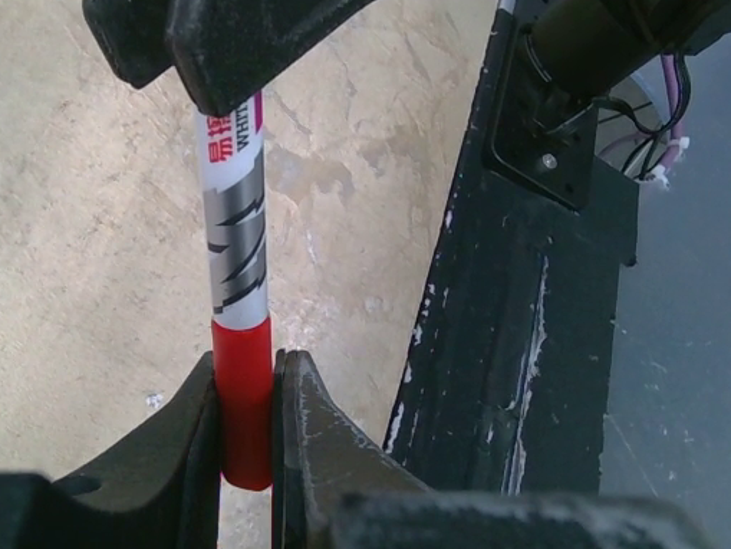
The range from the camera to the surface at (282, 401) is 4.4 inches.
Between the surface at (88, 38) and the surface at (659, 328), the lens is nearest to the surface at (88, 38).
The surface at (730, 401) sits 15.0 inches from the camera.
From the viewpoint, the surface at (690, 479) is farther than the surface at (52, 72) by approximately 3.8 inches.
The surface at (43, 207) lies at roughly 9.0 inches from the camera.
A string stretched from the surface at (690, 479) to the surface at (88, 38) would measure 14.6 inches.
